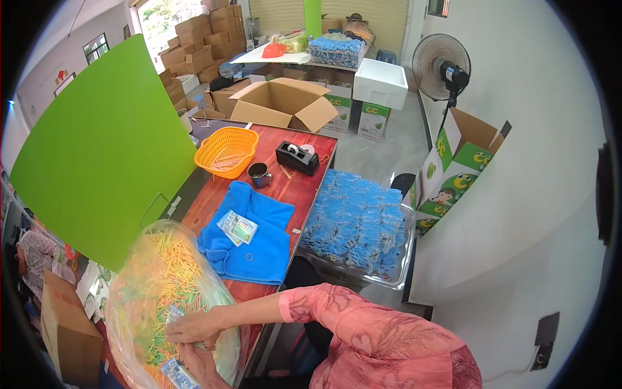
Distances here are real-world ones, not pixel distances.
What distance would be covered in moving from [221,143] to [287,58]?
112.8cm

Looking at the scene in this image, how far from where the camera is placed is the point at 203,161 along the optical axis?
27.52 inches

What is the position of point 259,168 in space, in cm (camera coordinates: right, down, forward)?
(-15.0, -8.6, 64.3)

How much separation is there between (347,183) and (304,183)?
0.191m

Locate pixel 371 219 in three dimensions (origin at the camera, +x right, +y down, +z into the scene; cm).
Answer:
(22.8, 8.4, 66.7)

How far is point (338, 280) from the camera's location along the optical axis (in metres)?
0.920

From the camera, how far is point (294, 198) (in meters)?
0.646

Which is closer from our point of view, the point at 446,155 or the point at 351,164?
the point at 446,155

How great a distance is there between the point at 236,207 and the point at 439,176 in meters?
0.783

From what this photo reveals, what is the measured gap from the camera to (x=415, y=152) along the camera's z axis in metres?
1.514

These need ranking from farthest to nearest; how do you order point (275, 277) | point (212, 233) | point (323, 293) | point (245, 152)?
point (245, 152) > point (212, 233) > point (275, 277) > point (323, 293)

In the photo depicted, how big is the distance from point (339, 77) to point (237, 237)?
5.446 feet

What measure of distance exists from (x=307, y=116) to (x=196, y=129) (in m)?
0.570

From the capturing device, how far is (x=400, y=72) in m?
1.372

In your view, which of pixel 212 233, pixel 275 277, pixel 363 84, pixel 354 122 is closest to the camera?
pixel 275 277

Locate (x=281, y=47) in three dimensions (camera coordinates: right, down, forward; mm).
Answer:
(-202, -1242, 1357)

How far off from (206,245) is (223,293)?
0.558 ft

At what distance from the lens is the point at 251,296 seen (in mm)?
481

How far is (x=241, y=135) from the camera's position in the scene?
0.751 m

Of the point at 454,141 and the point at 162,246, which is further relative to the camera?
the point at 454,141

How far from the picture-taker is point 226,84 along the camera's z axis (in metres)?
1.641

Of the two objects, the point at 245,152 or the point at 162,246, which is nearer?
the point at 162,246

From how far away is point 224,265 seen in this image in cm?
51.6
